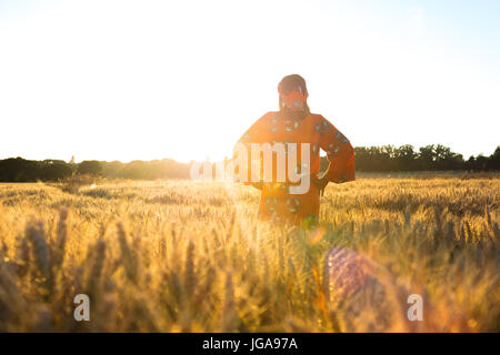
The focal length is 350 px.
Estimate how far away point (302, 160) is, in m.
2.15
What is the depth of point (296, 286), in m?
1.09
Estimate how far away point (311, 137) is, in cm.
219.5
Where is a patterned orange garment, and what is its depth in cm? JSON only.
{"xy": [300, 135], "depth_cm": 218.4}
